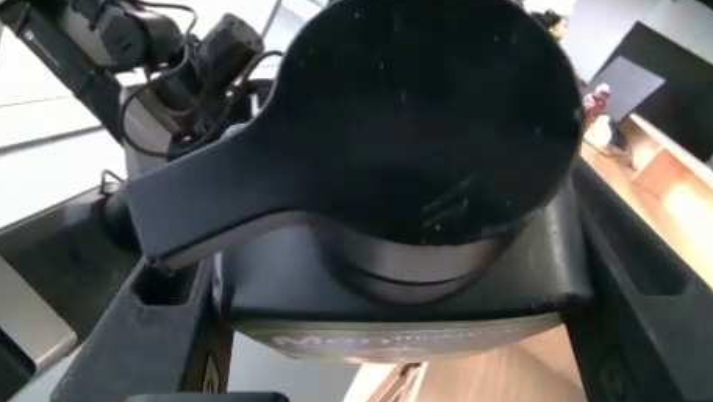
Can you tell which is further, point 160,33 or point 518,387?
point 518,387

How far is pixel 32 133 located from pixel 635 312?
1.74 metres

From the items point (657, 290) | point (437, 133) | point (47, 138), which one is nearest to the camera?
point (437, 133)

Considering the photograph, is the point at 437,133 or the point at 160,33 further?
the point at 160,33

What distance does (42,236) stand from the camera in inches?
16.50

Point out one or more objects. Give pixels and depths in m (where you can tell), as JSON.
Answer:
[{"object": "round black cap", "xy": [430, 129], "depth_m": 0.059}, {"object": "dark bottle", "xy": [376, 308]}]

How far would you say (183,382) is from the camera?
7.3 cm

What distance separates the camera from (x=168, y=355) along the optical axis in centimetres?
7.6

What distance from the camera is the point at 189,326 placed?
0.08 m

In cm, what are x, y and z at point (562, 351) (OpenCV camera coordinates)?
(38.3, 27.9, 98.2)

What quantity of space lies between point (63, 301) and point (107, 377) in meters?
0.41

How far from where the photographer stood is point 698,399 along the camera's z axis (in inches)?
2.65

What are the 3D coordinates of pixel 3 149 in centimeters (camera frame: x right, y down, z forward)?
(-97.9, -14.3, 138.1)

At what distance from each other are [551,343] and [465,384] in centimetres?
20.8

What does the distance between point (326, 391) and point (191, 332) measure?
5.770 ft

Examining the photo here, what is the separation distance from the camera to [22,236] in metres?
0.41

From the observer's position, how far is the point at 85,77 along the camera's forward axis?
17.49 inches

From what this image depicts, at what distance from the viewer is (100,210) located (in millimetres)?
454
